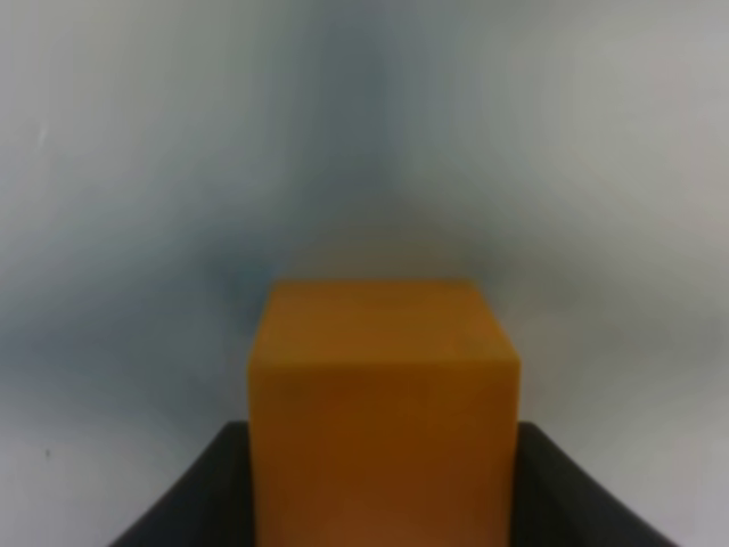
The spot at pixel x=117, y=199 lies at roughly 0.144 meters from the camera.
Taking depth into account, the spot at pixel x=22, y=21 and the spot at pixel x=697, y=350 are 0.156 meters apart.
Of the spot at pixel x=22, y=21 and the spot at pixel x=58, y=439, the one farther from the camera is the spot at pixel x=58, y=439.
